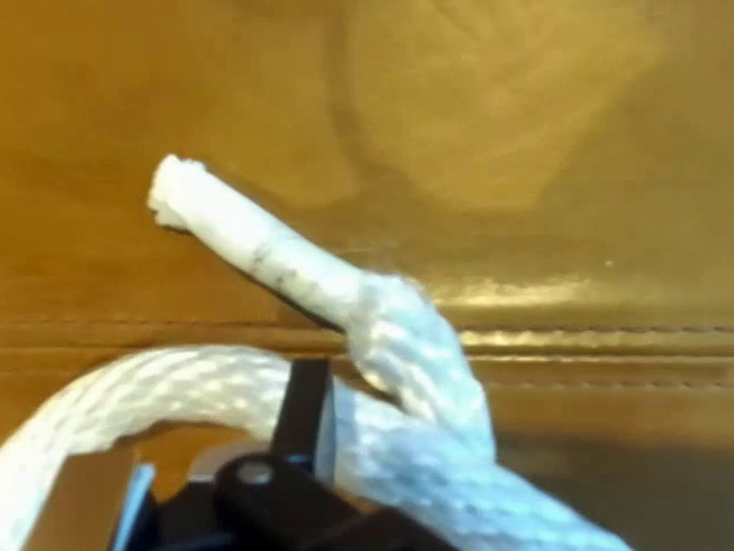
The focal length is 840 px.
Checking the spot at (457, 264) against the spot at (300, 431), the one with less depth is the spot at (300, 431).
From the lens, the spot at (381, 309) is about 18 cm away.
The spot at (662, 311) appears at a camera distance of 18 cm.
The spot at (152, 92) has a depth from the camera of 20 cm.
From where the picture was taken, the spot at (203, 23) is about 20 cm away.
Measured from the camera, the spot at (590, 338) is 18 cm away.
